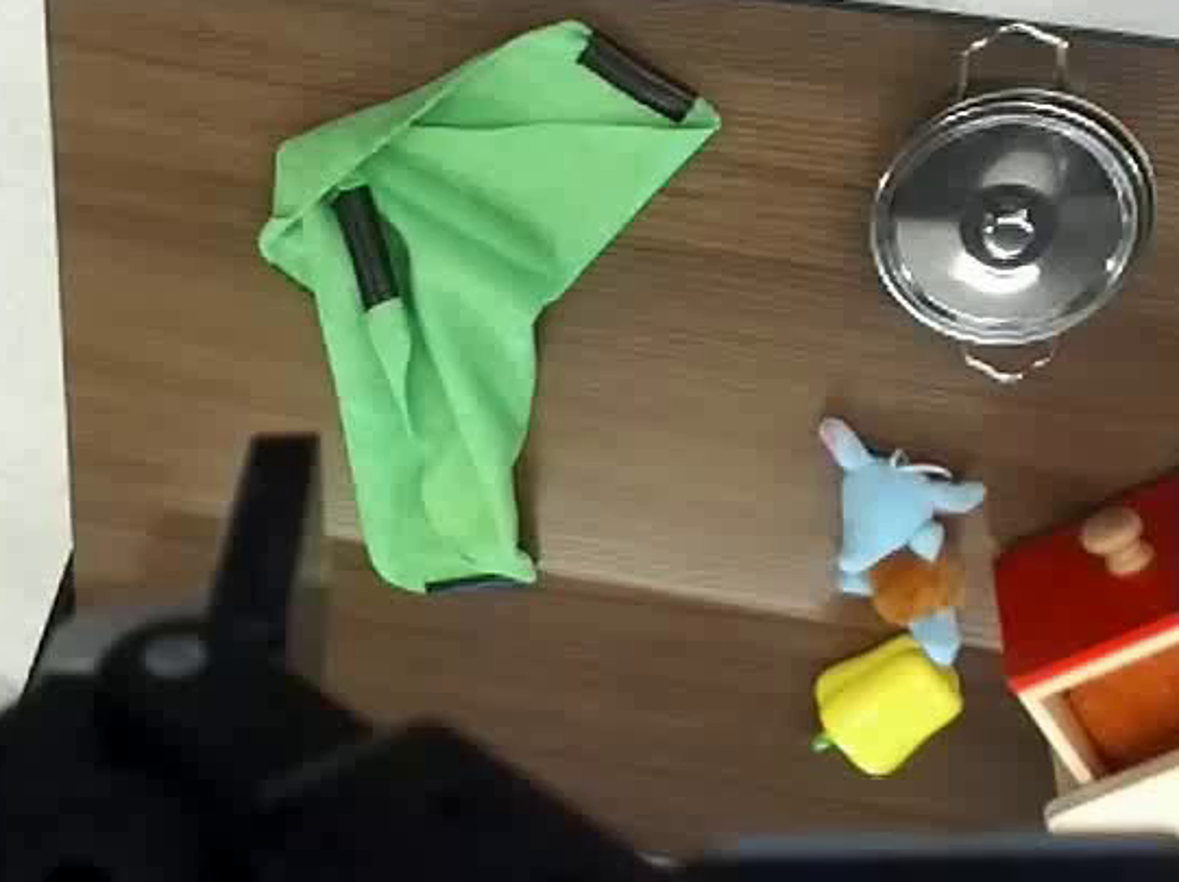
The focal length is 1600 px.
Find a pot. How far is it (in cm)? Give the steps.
Location: (1012, 197)
Edges: (915, 319), (1094, 105)
Apparent size = sqrt((1094 - 915)**2 + (319 - 105)**2) = 279 px
Actual size ~ 10.3 cm
Distance = focal length * actual size / apparent size = 1600 * 10.3 / 279 = 59.1 cm
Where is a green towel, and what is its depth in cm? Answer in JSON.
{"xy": [489, 175], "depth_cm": 66.5}
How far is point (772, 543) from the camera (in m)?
0.725
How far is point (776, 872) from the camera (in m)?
0.099
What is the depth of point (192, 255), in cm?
71.3
